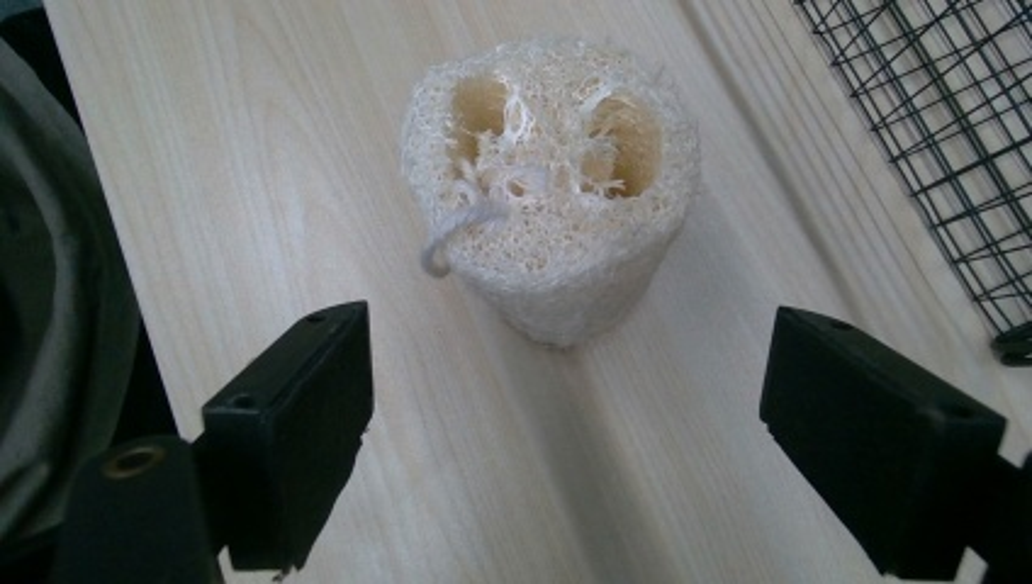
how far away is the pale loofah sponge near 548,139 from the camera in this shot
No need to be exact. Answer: I'd estimate 4 in.
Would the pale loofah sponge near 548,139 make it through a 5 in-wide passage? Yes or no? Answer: Yes
